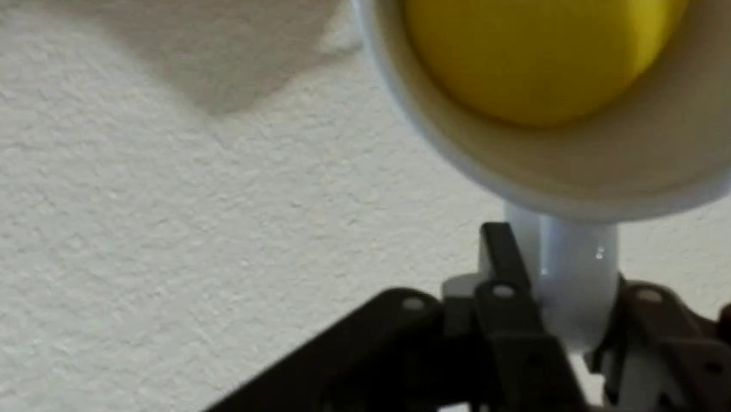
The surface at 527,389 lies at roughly 0.090 meters from the camera.
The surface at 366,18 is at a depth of 0.101 meters.
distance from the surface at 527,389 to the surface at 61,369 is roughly 0.327 meters
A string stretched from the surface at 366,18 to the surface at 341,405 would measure 0.061 meters.
